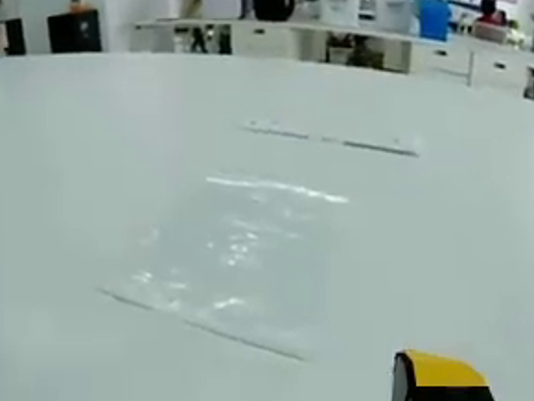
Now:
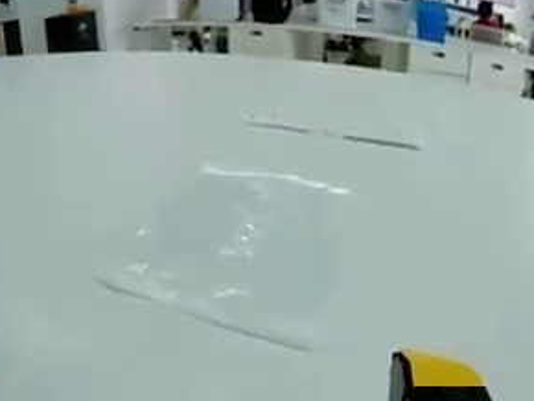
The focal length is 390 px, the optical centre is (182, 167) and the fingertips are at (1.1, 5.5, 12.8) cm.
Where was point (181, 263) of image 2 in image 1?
[183, 274]
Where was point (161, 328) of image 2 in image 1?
[163, 337]
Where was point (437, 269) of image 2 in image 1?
[432, 277]
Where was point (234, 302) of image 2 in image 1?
[235, 312]
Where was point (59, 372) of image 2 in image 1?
[63, 378]
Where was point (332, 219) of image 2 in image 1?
[331, 227]
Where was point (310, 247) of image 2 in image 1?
[308, 256]
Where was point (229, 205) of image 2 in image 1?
[229, 214]
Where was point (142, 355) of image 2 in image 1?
[145, 364]
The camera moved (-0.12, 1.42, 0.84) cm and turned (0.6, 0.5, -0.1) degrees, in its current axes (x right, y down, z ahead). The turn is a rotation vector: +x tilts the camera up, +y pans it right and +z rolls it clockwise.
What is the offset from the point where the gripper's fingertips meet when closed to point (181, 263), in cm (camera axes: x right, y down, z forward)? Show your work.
Same point in image 1: (183, 274)
Lens distortion: small
With the camera's turn undone = (183, 274) rotated by (-0.6, -0.5, 0.1) degrees = (179, 278)
Shift in y = 278 − 263 = 15 px
Pixels from centre = 278 − 167 = 111 px
Depth = (focal length × move down − pixels from centre × move ahead) / shift = (390 × 1.42 − 111 × 0.84) / 15 = (553.8 − 93.24) / 15 = 460.56 / 15 = 30.7 cm
Right of the camera ≈ -0.1 cm
Down from the camera ≈ 7.8 cm
From the fingertips = (right, down, depth) − fingertips = (-0.1, 7.8, 30.7) − (1.1, 5.5, 12.8) = (-1.2, 2.3, 17.9) cm
Between the fingers? no
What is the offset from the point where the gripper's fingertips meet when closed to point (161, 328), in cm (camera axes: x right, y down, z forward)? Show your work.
Same point in image 1: (163, 337)
Lens distortion: too large to triangulate
Depth ≈ 24.4 cm
Right of the camera ≈ -1.4 cm
Down from the camera ≈ 10.7 cm
From the fingertips = (right, down, depth) − fingertips = (-1.4, 10.7, 24.4) − (1.1, 5.5, 12.8) = (-2.5, 5.2, 11.6) cm
Between the fingers? no
